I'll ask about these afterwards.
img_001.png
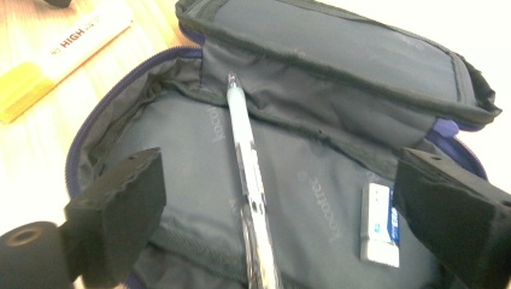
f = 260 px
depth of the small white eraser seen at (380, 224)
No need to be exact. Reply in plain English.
About 15 cm from the camera.
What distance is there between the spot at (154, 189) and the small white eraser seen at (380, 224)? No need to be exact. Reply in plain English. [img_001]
It comes to 12 cm.
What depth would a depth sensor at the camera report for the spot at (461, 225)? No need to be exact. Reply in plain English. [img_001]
It's about 7 cm away.
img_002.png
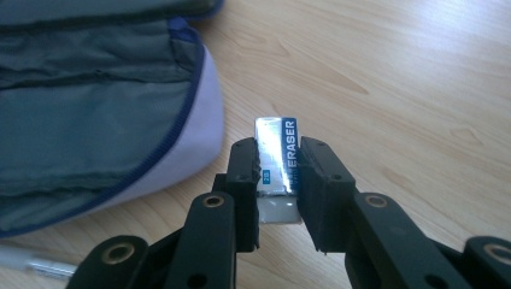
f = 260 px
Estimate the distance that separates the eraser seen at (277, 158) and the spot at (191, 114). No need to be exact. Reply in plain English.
Roughly 7 cm in a straight line.
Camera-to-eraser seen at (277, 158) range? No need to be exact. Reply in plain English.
The camera is 9 cm from the eraser seen at (277, 158).
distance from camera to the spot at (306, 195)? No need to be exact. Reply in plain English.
Roughly 9 cm.
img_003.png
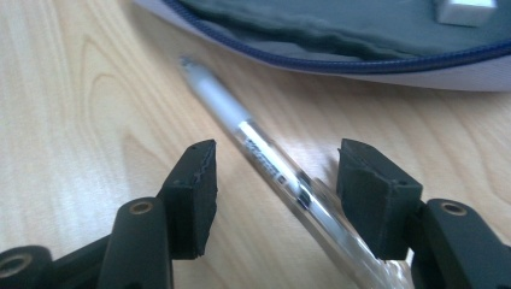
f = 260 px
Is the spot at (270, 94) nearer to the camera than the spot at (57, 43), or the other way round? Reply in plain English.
Should be the spot at (270, 94).
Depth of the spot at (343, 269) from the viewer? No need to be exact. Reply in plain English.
9 cm from the camera.
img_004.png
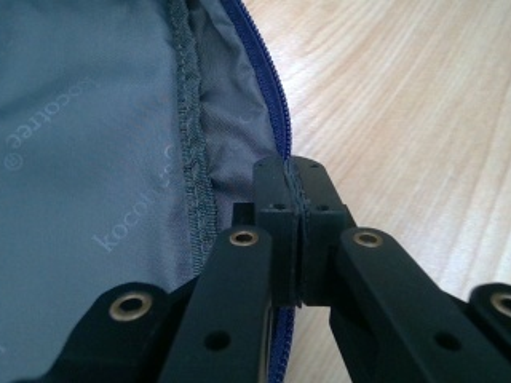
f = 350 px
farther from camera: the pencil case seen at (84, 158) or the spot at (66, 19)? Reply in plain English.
Probably the spot at (66, 19).
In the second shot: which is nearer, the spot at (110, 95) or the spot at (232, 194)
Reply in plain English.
Going with the spot at (232, 194).
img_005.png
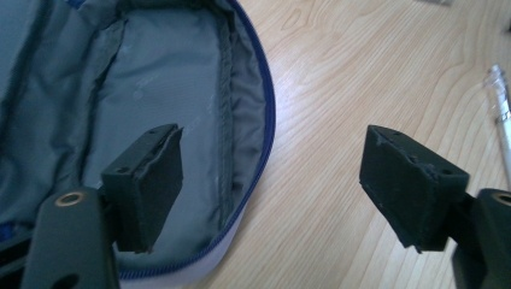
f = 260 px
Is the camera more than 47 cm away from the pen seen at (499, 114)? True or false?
False
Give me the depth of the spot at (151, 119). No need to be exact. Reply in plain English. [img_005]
Around 19 cm.
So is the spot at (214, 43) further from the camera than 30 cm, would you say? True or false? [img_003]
False
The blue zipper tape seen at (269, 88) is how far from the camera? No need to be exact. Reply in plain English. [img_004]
Estimated at 14 cm.
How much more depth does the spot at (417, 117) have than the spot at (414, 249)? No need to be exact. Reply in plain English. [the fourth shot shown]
The spot at (417, 117) is 2 cm farther back.
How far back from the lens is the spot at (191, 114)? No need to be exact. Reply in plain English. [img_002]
Maybe 15 cm.
